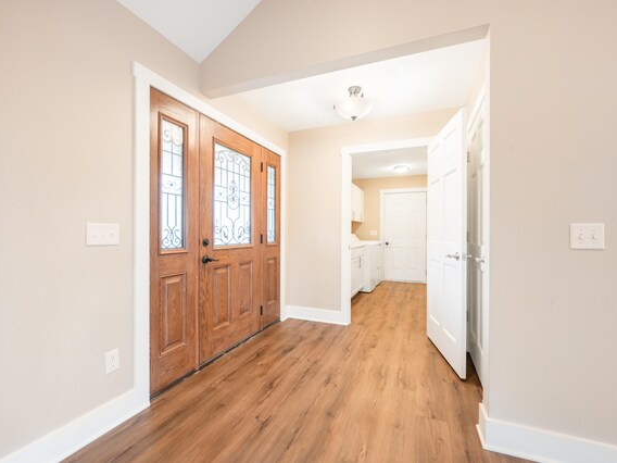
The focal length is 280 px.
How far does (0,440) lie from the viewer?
1.21 meters

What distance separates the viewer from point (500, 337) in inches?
58.8

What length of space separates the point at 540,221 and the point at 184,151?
2326mm

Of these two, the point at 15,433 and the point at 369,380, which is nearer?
the point at 15,433

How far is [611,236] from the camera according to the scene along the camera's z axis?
1346 millimetres

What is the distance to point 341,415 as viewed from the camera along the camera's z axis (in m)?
1.76

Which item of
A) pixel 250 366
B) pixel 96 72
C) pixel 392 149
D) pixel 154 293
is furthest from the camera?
pixel 392 149

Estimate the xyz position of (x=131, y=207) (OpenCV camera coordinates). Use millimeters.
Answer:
(-1107, -153, 1762)

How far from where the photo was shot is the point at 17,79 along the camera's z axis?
4.14 feet

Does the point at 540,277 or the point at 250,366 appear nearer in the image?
the point at 540,277

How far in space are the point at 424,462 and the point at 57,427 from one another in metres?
1.83

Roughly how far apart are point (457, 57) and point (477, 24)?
755 mm

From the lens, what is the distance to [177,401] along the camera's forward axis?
1.89 meters

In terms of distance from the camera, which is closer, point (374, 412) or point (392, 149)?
point (374, 412)

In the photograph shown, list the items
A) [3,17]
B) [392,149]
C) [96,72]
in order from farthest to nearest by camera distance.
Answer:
[392,149] > [96,72] > [3,17]

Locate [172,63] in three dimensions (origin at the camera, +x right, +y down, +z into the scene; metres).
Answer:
(-0.98, -1.21, 2.02)

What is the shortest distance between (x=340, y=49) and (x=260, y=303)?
100 inches

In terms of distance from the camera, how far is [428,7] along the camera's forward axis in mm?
1579

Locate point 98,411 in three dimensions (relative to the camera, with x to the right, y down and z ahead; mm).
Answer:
(-1179, 1008, 1575)

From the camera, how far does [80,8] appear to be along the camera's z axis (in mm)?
1487

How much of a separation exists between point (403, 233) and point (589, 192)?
5.26 m

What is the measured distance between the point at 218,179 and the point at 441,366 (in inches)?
100

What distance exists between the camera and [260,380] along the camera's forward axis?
2.17 metres
